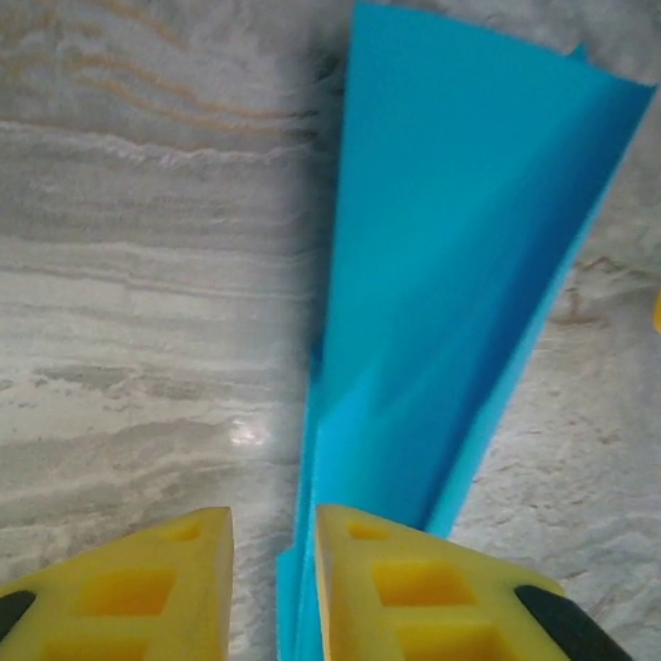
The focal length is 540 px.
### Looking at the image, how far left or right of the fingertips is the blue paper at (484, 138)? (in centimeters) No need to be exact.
4 cm right

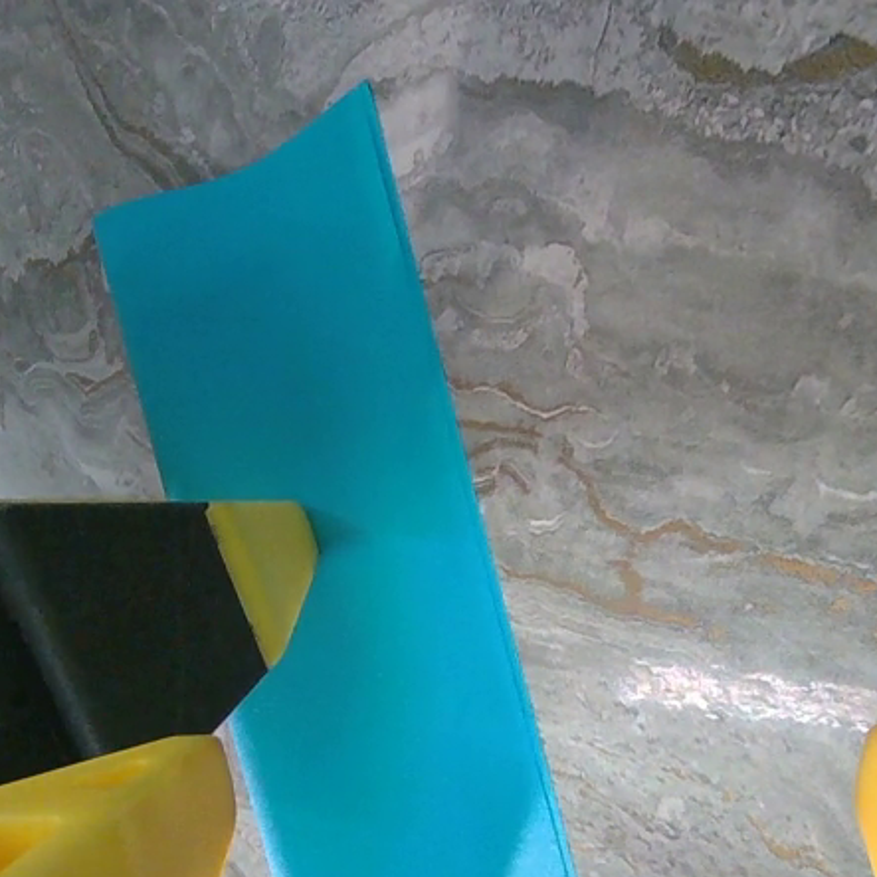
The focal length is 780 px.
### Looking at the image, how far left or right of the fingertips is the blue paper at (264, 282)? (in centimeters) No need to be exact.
7 cm left

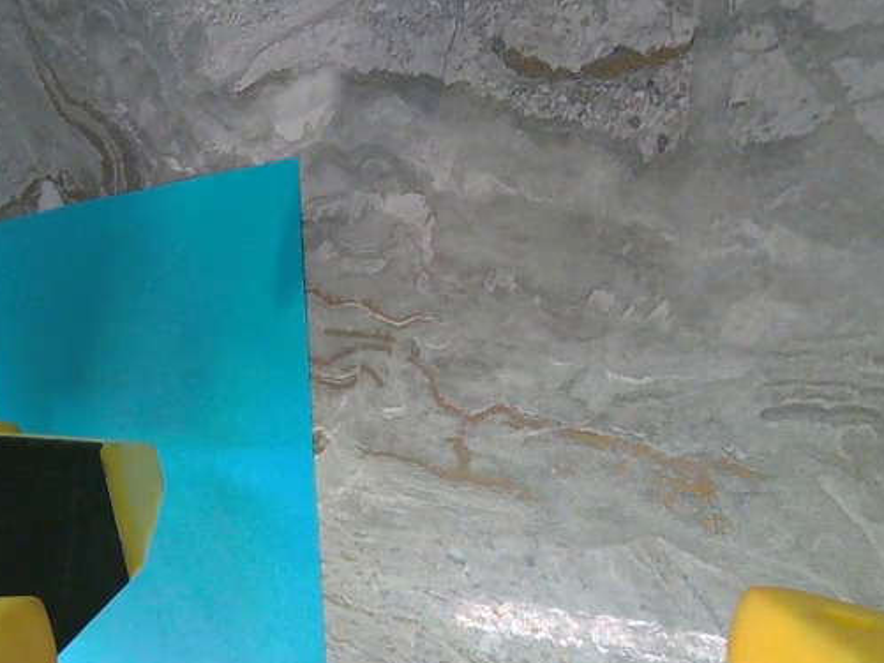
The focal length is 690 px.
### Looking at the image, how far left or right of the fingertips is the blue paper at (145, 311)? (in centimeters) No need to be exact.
8 cm left

